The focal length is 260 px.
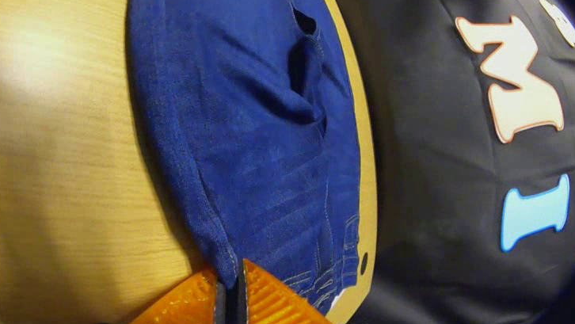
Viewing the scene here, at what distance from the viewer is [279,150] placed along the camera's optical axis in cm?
20.1

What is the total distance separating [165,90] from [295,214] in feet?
0.473

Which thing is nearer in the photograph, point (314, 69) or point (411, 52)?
point (314, 69)

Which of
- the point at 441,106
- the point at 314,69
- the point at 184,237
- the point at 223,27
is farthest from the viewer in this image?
the point at 441,106

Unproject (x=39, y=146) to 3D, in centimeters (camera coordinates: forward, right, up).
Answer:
(5.7, -8.7, 0.6)

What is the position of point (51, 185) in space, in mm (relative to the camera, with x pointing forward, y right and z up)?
(61, -83, -11)

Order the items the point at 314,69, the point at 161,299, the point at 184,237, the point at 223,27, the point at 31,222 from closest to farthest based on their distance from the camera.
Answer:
the point at 31,222, the point at 161,299, the point at 184,237, the point at 223,27, the point at 314,69

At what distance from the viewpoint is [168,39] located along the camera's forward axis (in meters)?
0.115

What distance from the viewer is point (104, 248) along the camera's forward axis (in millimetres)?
77

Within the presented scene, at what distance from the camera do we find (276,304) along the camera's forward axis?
0.091 metres

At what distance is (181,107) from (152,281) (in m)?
0.102

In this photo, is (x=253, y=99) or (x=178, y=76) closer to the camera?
(x=178, y=76)

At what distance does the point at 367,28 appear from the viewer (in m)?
0.684

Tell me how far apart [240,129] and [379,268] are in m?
0.667

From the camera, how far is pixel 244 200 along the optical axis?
156 millimetres

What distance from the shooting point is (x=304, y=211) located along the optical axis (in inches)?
8.33

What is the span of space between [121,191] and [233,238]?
74mm

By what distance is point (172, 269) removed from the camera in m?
0.104

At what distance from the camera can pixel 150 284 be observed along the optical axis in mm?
92

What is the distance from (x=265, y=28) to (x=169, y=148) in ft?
0.633

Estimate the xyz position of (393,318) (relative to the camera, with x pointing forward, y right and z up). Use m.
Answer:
(0.573, 0.351, -0.518)

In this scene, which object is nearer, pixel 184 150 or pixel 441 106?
pixel 184 150

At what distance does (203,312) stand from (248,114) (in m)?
0.145
